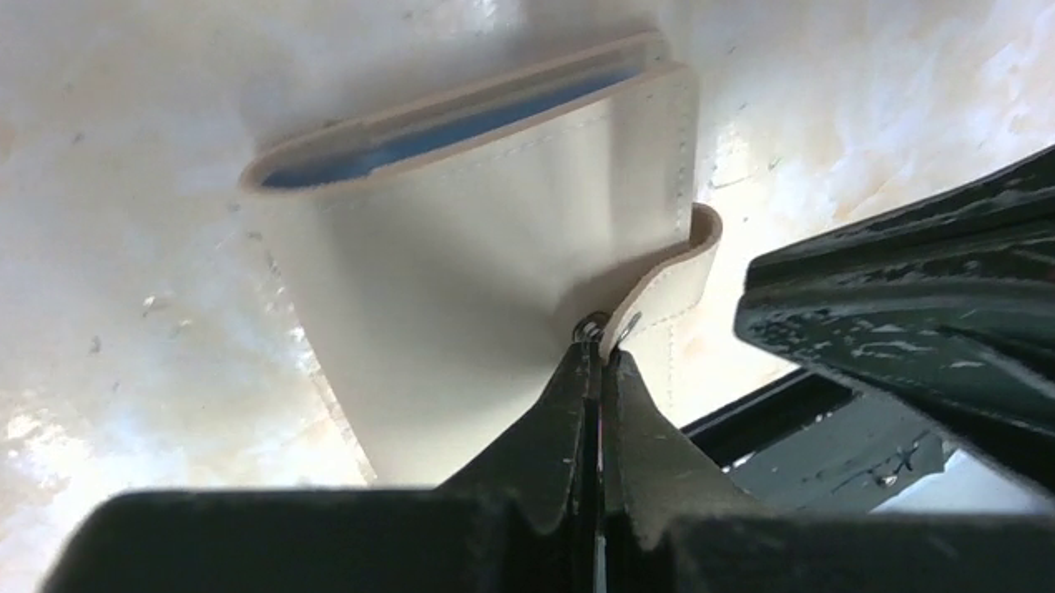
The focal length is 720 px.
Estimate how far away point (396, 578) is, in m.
0.031
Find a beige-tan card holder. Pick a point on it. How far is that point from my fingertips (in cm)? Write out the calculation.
Where the fingertips would meet: at (598, 369), depth ≈ 14.9 cm
Beige-tan card holder: at (480, 216), depth ≈ 11.4 cm
Forward = object depth − fingertip depth = 11.4 − 14.9 = -3.5 cm
Right of the fingertips ≈ -1.9 cm
Down from the fingertips ≈ -2.9 cm
Distance = √(forward² + right² + down²) = √((-3.5)² + (-1.9)² + (-2.9)²) = 4.9 cm
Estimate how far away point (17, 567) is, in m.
0.133
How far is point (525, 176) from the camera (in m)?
0.114
